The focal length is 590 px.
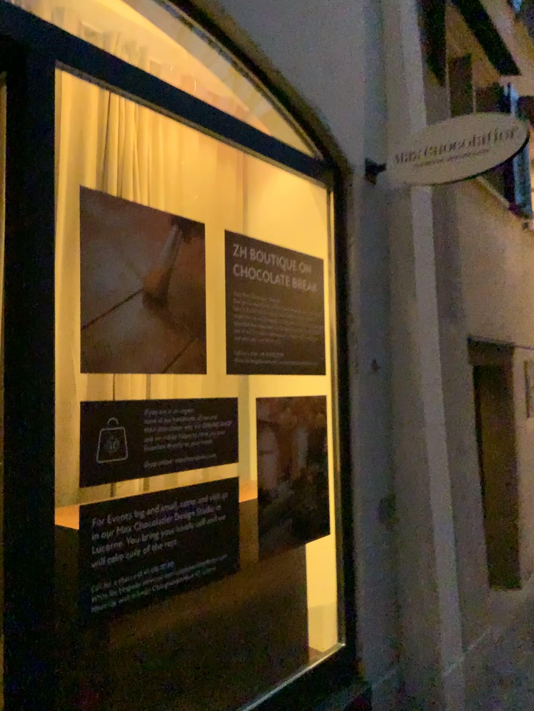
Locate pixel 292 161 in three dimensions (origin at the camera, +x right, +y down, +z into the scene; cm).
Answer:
(11, -78, 248)

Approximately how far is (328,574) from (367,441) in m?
0.64

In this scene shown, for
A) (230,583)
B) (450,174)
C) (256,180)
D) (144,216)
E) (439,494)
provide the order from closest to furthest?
1. (144,216)
2. (230,583)
3. (450,174)
4. (439,494)
5. (256,180)

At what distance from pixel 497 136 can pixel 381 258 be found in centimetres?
74

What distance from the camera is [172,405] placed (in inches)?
74.5

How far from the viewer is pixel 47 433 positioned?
59.9 inches

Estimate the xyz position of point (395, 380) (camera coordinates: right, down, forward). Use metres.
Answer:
(0.63, 0.16, 2.90)

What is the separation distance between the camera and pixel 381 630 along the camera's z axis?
8.93 feet

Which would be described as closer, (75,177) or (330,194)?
(75,177)

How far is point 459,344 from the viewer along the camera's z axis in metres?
3.23

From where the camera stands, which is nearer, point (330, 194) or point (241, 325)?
point (241, 325)

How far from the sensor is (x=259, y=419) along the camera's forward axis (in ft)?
7.29

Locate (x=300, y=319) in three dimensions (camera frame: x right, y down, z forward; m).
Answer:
(0.14, -0.12, 2.48)

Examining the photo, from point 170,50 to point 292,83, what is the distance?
561 millimetres

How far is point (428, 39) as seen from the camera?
3268 millimetres

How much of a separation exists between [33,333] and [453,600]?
96.3 inches

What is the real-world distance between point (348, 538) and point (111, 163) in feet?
6.32

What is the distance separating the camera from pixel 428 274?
3.04m

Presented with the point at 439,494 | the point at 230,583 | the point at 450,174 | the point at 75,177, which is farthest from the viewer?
the point at 439,494

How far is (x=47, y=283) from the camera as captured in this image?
1.55m

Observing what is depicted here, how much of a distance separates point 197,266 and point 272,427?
69 cm

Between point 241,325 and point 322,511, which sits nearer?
point 241,325

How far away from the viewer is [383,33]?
120 inches
